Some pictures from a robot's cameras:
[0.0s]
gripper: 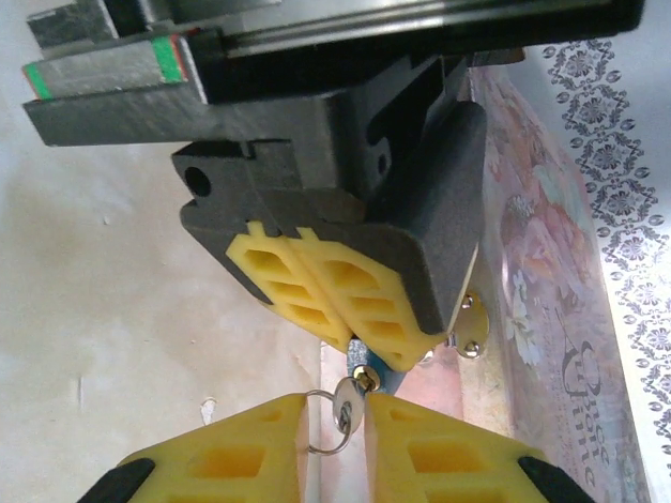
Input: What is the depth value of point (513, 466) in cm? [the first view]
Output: 6.1 centimetres
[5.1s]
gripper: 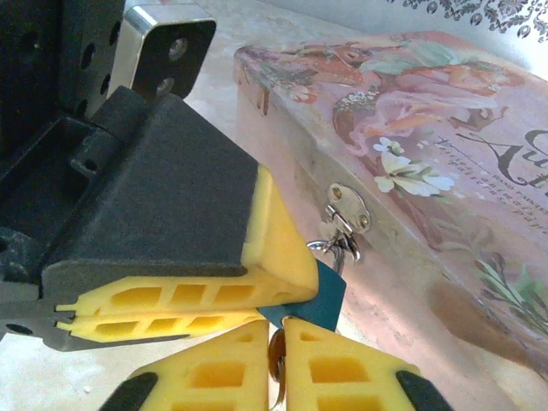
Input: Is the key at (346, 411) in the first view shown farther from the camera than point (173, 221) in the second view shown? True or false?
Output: true
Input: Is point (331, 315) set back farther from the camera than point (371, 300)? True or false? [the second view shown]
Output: false
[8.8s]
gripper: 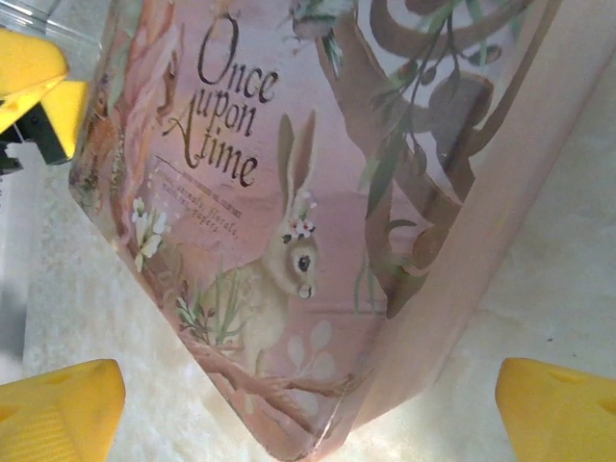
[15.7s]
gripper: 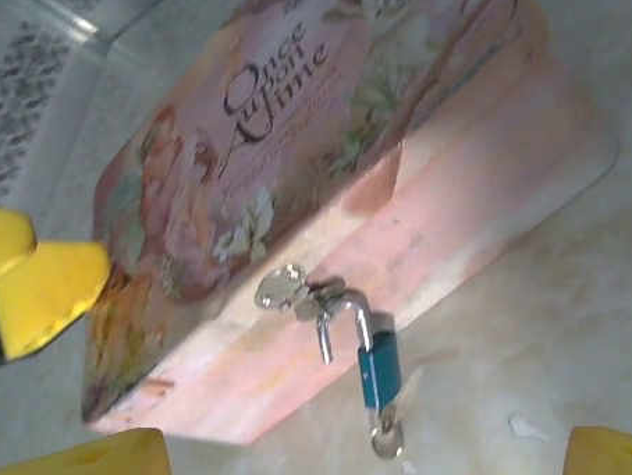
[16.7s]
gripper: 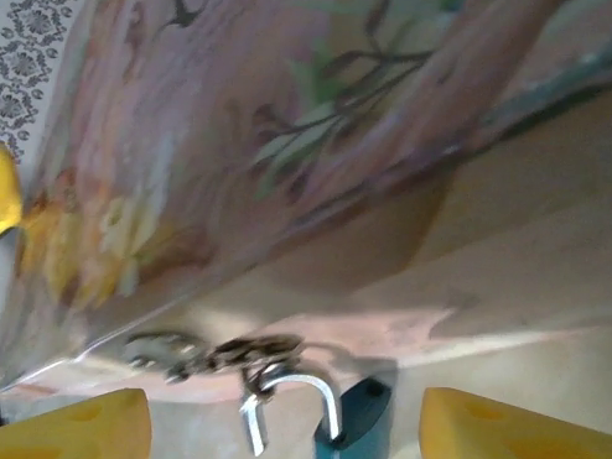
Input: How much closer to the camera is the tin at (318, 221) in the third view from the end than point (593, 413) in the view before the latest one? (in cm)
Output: 7.1 centimetres
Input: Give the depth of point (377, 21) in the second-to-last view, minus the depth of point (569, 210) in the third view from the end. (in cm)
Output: 6.5 centimetres
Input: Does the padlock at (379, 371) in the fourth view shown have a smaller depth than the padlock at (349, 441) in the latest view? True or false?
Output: false
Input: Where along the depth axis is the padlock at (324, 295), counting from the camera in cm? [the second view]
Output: 10.2 centimetres
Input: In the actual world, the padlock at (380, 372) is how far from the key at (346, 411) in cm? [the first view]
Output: 1.5 centimetres
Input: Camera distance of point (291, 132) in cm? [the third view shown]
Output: 11.5 centimetres
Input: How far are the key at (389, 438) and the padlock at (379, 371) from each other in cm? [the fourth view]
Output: 3.6 centimetres
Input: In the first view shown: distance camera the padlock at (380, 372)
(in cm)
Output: 11.3 centimetres
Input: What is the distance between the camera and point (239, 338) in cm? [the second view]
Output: 7.9 centimetres
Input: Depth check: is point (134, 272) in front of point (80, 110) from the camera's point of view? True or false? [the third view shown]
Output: true
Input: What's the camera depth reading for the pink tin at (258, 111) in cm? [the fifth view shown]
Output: 6.5 centimetres
